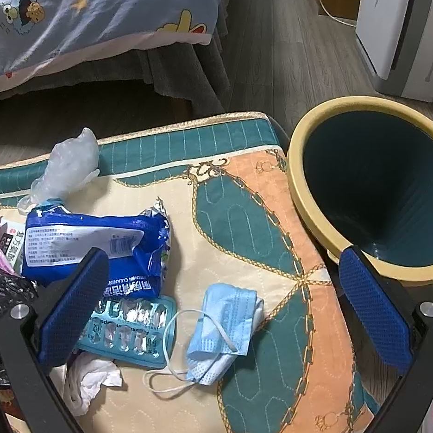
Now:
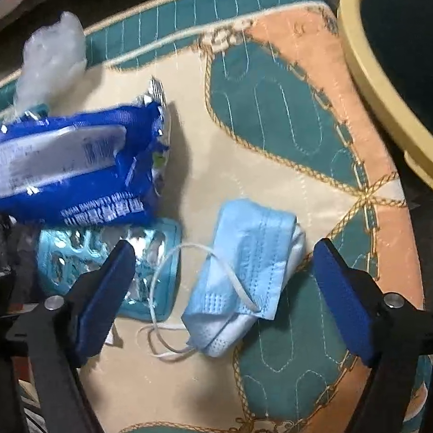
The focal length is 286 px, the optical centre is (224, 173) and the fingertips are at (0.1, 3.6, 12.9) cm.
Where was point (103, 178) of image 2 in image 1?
[123, 264]
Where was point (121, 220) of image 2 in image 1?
[135, 295]
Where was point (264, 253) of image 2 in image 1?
[238, 314]
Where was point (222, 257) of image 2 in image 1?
[211, 316]
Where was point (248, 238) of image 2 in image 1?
[228, 305]
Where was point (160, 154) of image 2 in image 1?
[165, 252]
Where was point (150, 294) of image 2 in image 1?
[154, 348]
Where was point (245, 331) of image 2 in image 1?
[226, 368]
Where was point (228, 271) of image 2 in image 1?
[216, 324]
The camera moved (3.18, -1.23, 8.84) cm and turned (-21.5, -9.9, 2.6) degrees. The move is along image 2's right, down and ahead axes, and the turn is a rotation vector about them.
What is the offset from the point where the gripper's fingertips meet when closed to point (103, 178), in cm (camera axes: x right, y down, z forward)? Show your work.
Same point in image 1: (123, 264)
Lens distortion: noticeable, but triangulation still works here
Without the rotation = (123, 264) rotated by (21.5, 9.9, -2.6) degrees = (181, 155)
Parallax in x = 181 - 103 = 78 px
Pixels from centre = 181 - 224 = -43 px
Depth = (focal length · move right - pixels from centre · move ahead) / parallax = (286 · 3.18 - (-43) · 8.84) / 78 = (909.48 - (-380.12)) / 78 = 1289.6 / 78 = 16.5 cm
Right of the camera ≈ -7.4 cm
Down from the camera ≈ 0.4 cm
From the fingertips = (right, down, depth) - fingertips = (-7.4, 0.4, 16.5) - (0.1, 3.6, 12.9) = (-7.5, -3.2, 3.6) cm
Would closing now pinch that exact spot? no
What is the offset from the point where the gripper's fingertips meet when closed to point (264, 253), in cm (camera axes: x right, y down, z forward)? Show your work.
Same point in image 1: (238, 314)
Lens distortion: too large to triangulate
Depth ≈ 13.7 cm
Right of the camera ≈ 2.0 cm
Down from the camera ≈ 4.0 cm
From the fingertips = (right, down, depth) - fingertips = (2.0, 4.0, 13.7) - (0.1, 3.6, 12.9) = (1.9, 0.4, 0.8) cm
Would closing now pinch that exact spot? maybe
